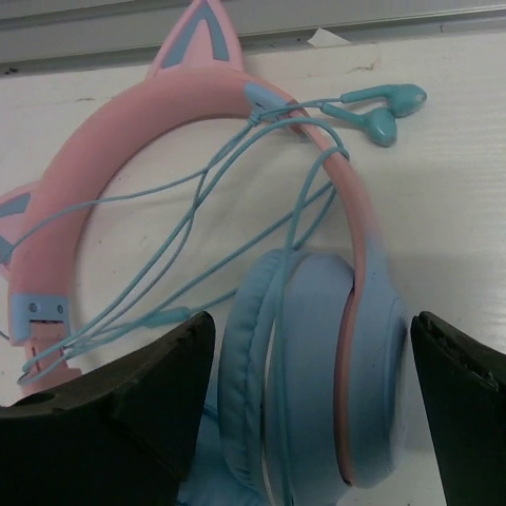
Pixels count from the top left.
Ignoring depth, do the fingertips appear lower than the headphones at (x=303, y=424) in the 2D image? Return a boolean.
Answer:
false
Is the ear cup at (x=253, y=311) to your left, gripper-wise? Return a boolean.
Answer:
true
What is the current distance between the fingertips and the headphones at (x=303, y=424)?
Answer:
about 3.8 centimetres
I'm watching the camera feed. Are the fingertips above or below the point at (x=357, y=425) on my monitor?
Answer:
above
